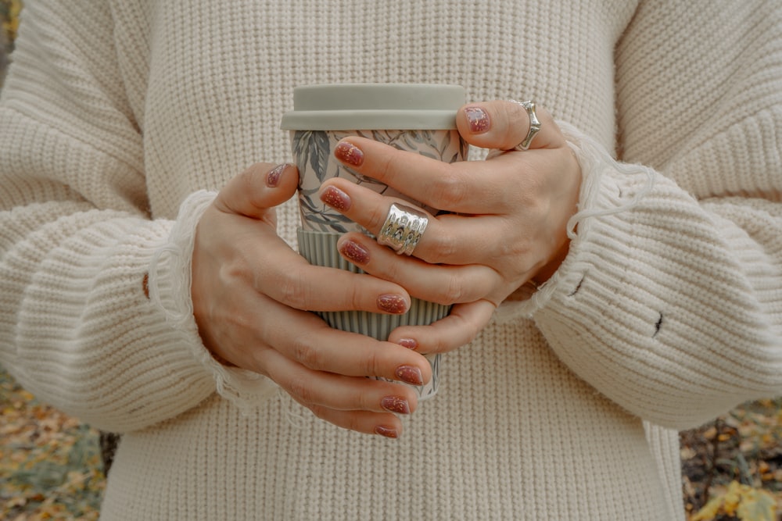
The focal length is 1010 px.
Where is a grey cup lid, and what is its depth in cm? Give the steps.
Location: (374, 107)
Edge pixels: (282, 116), (464, 102)
Size in pixels = sqrt((464 - 282)**2 + (116 - 102)**2) = 183 px
True size ~ 8.6 cm
Distance = focal length * true size / size in pixels = 1010 * 8.6 / 183 = 47.5 cm
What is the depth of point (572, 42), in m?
0.711
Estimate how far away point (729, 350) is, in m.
0.640
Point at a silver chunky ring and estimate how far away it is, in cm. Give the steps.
Location: (403, 229)
Edge pixels: (391, 248), (415, 209)
Size in pixels = sqrt((415 - 391)**2 + (248 - 209)**2) = 46 px
True size ~ 2.2 cm
Distance = focal length * true size / size in pixels = 1010 * 2.2 / 46 = 48.3 cm
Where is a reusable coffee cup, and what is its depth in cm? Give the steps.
Location: (319, 163)
Edge pixels: (368, 83), (420, 397)
Size in pixels = sqrt((420 - 368)**2 + (397 - 83)**2) = 318 px
True size ~ 15.5 cm
Distance = focal length * true size / size in pixels = 1010 * 15.5 / 318 = 49.2 cm
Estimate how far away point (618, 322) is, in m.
0.627
